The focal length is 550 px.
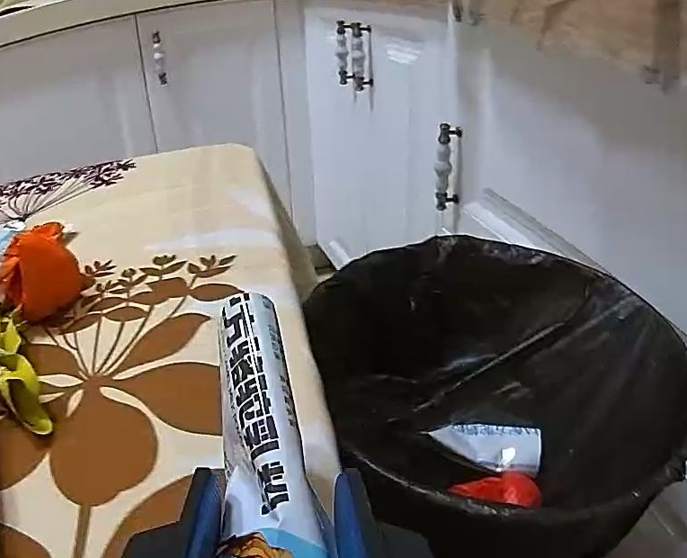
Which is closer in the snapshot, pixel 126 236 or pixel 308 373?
pixel 308 373

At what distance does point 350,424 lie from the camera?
0.385 metres

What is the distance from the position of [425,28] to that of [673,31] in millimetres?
441

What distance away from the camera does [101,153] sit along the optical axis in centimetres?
110.7

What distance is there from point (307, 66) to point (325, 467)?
3.737ft

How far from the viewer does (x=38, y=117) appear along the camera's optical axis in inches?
39.71

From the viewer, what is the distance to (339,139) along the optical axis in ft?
3.582

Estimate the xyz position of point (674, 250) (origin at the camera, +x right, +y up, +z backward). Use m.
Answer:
(0.278, 0.032, -0.405)

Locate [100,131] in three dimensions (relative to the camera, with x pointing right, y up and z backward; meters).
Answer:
(-0.510, 0.330, -1.084)

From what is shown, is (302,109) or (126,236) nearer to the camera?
(126,236)

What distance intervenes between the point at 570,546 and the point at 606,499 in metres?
0.097

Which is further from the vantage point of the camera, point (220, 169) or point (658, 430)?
point (220, 169)

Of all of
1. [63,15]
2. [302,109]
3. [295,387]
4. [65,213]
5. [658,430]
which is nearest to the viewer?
[295,387]

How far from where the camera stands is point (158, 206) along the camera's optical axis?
348 mm

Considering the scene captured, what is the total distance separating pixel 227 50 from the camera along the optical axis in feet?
3.621

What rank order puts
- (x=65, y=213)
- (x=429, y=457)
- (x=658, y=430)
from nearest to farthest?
(x=658, y=430)
(x=65, y=213)
(x=429, y=457)

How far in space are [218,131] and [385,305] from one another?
882 millimetres

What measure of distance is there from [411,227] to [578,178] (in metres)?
0.396

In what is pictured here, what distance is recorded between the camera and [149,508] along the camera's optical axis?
0.152m

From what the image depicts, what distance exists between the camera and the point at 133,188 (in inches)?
15.04

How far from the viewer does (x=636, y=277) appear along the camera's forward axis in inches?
17.94

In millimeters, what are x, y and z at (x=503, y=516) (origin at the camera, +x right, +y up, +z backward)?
(74, -104, -226)

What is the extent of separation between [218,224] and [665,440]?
305 millimetres
